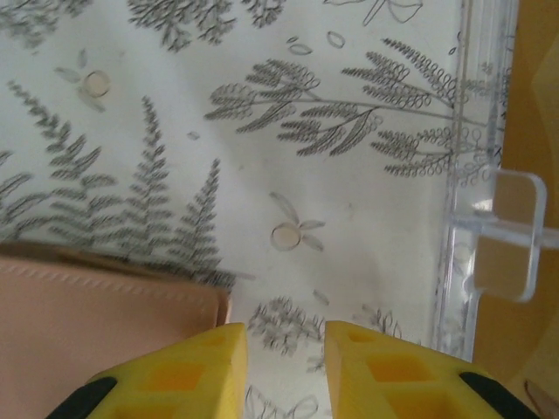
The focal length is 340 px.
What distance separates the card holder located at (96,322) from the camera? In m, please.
0.092 m
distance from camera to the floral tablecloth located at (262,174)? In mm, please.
101 mm
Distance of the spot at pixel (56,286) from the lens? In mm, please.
91 mm
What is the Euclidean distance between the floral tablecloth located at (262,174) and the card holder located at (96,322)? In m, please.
0.061 m
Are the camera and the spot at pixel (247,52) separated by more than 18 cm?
no
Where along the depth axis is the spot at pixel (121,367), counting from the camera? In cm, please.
6.8 cm
